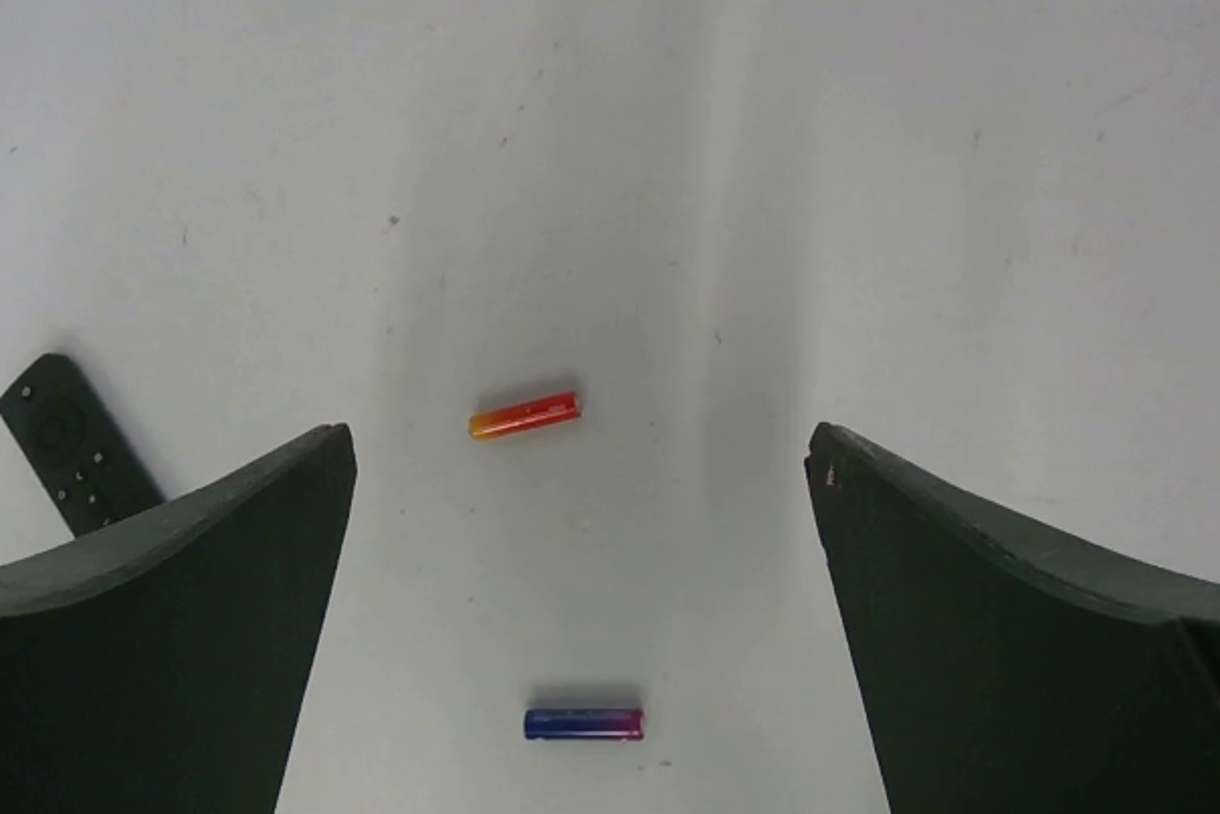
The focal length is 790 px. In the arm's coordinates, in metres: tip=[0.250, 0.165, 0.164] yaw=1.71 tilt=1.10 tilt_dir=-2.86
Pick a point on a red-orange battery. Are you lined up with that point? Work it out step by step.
Red-orange battery: at (556, 409)
Where the gripper would land if lowered straight down: (691, 474)
Error right in the picture ≈ -0.049 m
Error up in the picture ≈ 0.025 m
Picture right, in the arm's axes = (cos(yaw), sin(yaw)) = (cos(1.71), sin(1.71)) = (-0.139, 0.990)
Picture up, in the arm's axes = (-sin(yaw), cos(yaw)) = (-0.990, -0.139)
Move = error right × picture right + error up × picture up = -0.049 × (-0.139, 0.990) + 0.025 × (-0.990, -0.139) = (-0.018, -0.052) m
New position = tip + move = (0.250, 0.165) + (-0.018, -0.052) = (0.232, 0.113) m
Distance to move = √((-0.018)² + (-0.052)²) = 0.055 m
Lined up (within 0.02 m)? 0.055 ≥ 0.02, so no
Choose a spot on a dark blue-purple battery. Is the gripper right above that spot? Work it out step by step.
Dark blue-purple battery: at (546, 722)
Where the gripper would land if lowered straight down: (691, 474)
Error right in the picture ≈ -0.055 m
Error up in the picture ≈ -0.088 m
Picture right, in the arm's axes = (cos(yaw), sin(yaw)) = (cos(1.71), sin(1.71)) = (-0.139, 0.990)
Picture up, in the arm's axes = (-sin(yaw), cos(yaw)) = (-0.990, -0.139)
Move = error right × picture right + error up × picture up = -0.055 × (-0.139, 0.990) + (-0.088) × (-0.990, -0.139) = (0.095, -0.042) m
New position = tip + move = (0.250, 0.165) + (0.095, -0.042) = (0.345, 0.123) m
Distance to move = √(0.095² + (-0.042)²) = 0.104 m
Lined up (within 0.02 m)? 0.104 ≥ 0.02, so no
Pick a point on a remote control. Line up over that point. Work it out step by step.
Remote control: at (97, 483)
Where the gripper would land if lowered straight down: (691, 474)
Error right in the picture ≈ -0.254 m
Error up in the picture ≈ -0.002 m
Picture right, in the arm's axes = (cos(yaw), sin(yaw)) = (cos(1.71), sin(1.71)) = (-0.139, 0.990)
Picture up, in the arm's axes = (-sin(yaw), cos(yaw)) = (-0.990, -0.139)
Move = error right × picture right + error up × picture up = -0.254 × (-0.139, 0.990) + (-0.002) × (-0.990, -0.139) = (0.037, -0.251) m
New position = tip + move = (0.250, 0.165) + (0.037, -0.251) = (0.287, -0.086) m
Distance to move = √(0.037² + (-0.251)²) = 0.254 m
Already lined up (within 0.02 m)? 0.254 ≥ 0.02, so no
